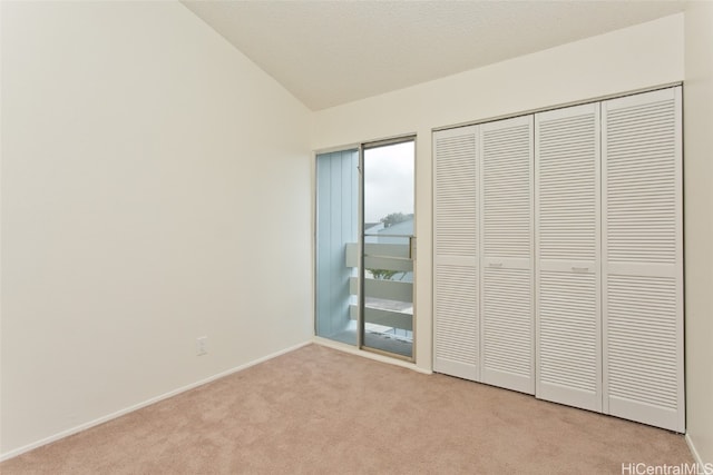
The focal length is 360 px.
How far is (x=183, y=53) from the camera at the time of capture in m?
2.67

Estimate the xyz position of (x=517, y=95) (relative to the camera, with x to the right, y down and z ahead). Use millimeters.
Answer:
(1142, -1012, 2553)

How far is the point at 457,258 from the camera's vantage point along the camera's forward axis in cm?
287

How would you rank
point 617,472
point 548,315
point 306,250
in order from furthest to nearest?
point 306,250 → point 548,315 → point 617,472

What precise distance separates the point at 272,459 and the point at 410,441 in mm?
751

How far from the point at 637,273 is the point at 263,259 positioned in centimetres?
279

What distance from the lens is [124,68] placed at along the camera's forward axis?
234 cm

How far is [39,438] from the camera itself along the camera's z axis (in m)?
1.99

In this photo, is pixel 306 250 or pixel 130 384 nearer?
pixel 130 384

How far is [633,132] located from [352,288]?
2.54 metres

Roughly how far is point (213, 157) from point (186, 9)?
1.09 meters

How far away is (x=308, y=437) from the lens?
6.73 ft

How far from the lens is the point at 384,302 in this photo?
3412mm

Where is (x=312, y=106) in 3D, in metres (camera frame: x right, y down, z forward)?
(-0.46, -1.36, 3.73)

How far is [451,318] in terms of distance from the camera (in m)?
2.90

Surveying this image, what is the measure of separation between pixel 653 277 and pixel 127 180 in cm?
332

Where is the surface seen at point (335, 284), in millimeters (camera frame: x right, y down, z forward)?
(-217, 492, 3783)

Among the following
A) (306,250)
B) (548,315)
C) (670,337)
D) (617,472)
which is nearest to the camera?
(617,472)

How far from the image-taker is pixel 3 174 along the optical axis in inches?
73.9

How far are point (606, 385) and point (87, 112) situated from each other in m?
3.62

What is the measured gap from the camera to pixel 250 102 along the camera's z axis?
125 inches

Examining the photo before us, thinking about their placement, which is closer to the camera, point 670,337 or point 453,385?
point 670,337

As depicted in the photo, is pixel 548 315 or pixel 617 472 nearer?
pixel 617 472
